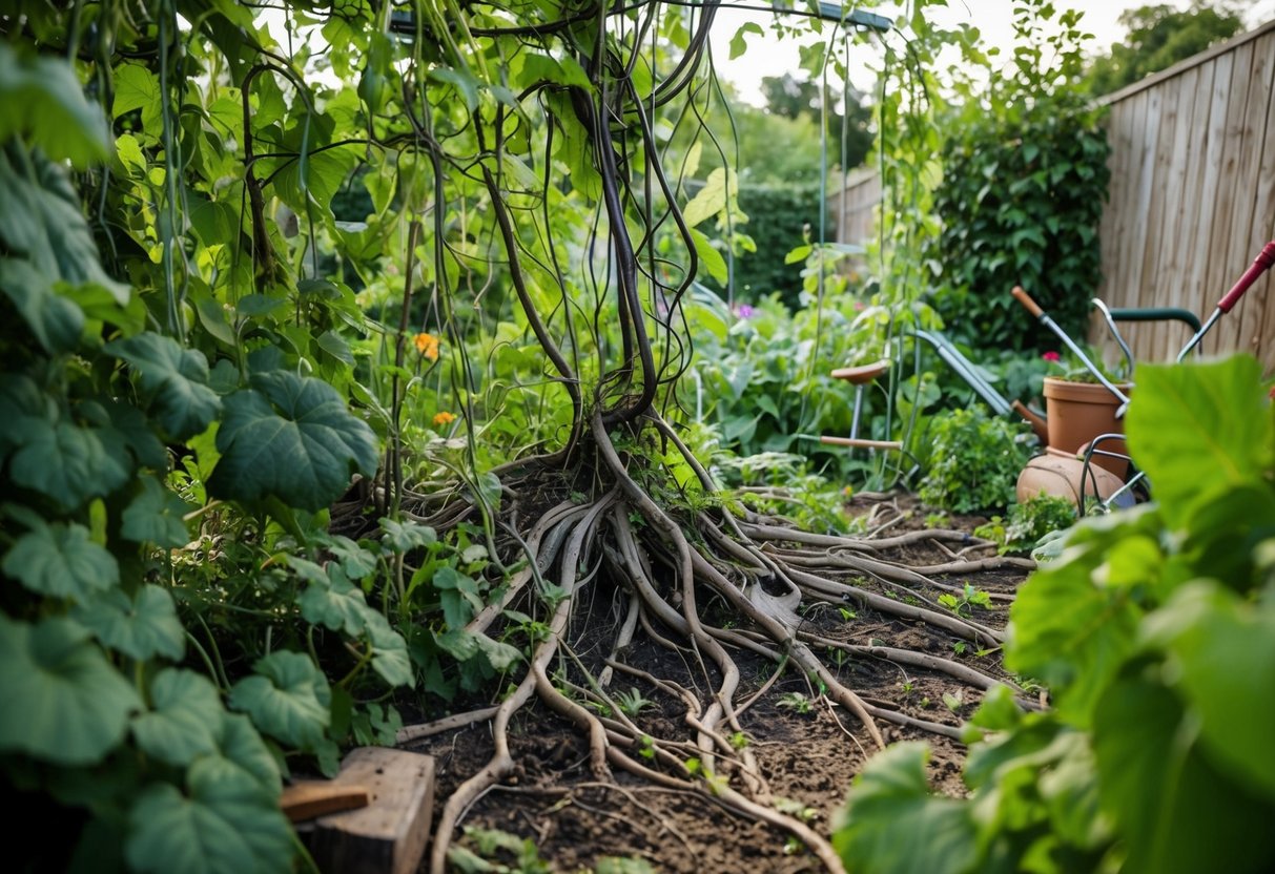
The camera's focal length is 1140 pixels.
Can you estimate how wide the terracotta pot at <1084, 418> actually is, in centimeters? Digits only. 24
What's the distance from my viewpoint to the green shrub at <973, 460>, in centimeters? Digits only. 293
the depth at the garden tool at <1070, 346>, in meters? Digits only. 2.66
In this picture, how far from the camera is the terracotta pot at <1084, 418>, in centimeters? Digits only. 274
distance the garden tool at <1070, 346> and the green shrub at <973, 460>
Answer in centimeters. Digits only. 41
